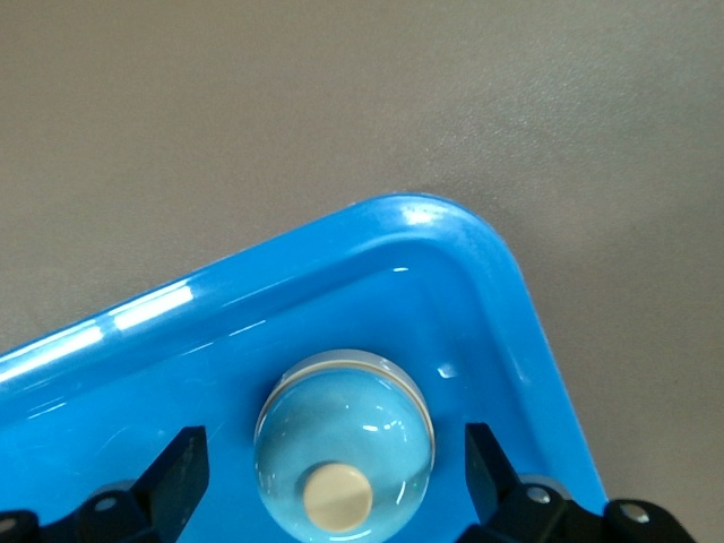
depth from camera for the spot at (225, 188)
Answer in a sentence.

The spot at (225, 188) has a depth from the camera of 16.2 cm.

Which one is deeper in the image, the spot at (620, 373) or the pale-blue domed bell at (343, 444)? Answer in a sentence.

Of the two, the pale-blue domed bell at (343, 444) and the spot at (620, 373), the farther is the spot at (620, 373).

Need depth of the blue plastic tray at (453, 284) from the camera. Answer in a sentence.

The camera is separated from the blue plastic tray at (453, 284) by 14.6 cm.

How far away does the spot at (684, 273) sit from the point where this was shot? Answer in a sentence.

Relative to the camera, the spot at (684, 273) sits at a depth of 16.0 cm.

